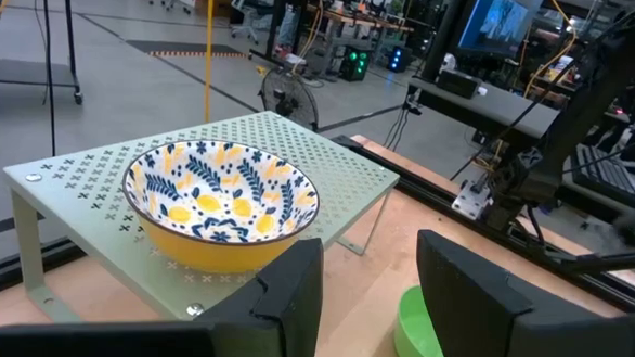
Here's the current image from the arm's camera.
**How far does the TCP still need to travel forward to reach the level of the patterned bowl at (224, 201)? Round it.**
16 cm

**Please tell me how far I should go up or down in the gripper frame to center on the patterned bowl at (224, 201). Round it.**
down: 5 cm

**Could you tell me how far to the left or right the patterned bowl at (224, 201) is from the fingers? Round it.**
left: 10 cm

